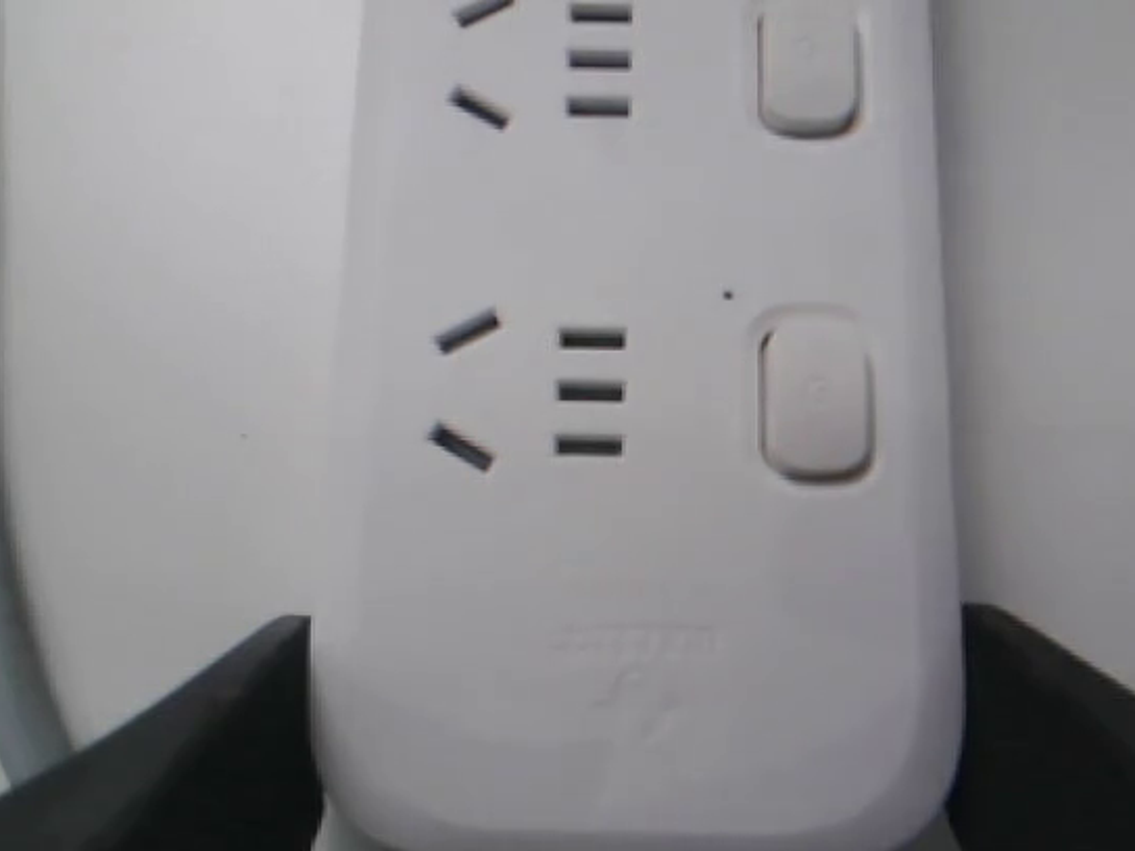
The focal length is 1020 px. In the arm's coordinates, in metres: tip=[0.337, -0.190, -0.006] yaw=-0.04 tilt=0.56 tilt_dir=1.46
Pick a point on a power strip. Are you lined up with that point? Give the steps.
Power strip: pixel (639, 603)
Spot straight below the gripper: (638, 727)
Error right in the picture ≈ -0.002 m
Error up in the picture ≈ 0.013 m
Picture right, in the arm's axes = (cos(yaw), sin(yaw)) = (cos(-0.04), sin(-0.04)) = (0.999, -0.040)
Picture up, in the arm's axes = (-sin(yaw), cos(yaw)) = (0.040, 0.999)
Move = error right × picture right + error up × picture up = -0.002 × (0.999, -0.040) + 0.013 × (0.040, 0.999) = (-0.001, 0.013) m
Target = tip + move = (0.337, -0.190) + (-0.001, 0.013) = (0.336, -0.177) m
Distance to move = √((-0.001)² + 0.013²) = 0.013 m
Lined up (within 0.02 m)? 0.013 < 0.02, so yes
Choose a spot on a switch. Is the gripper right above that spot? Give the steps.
Switch: pixel (816, 363)
Spot straight below the gripper: (638, 727)
Error right in the picture ≈ 0.018 m
Error up in the picture ≈ 0.040 m
Picture right, in the arm's axes = (cos(yaw), sin(yaw)) = (cos(-0.04), sin(-0.04)) = (0.999, -0.040)
Picture up, in the arm's axes = (-sin(yaw), cos(yaw)) = (0.040, 0.999)
Move = error right × picture right + error up × picture up = 0.018 × (0.999, -0.040) + 0.040 × (0.040, 0.999) = (0.020, 0.039) m
Target = tip + move = (0.337, -0.190) + (0.020, 0.039) = (0.357, -0.151) m
Distance to move = √(0.020² + 0.039²) = 0.044 m
Lined up (within 0.02 m)? 0.044 ≥ 0.02, so no
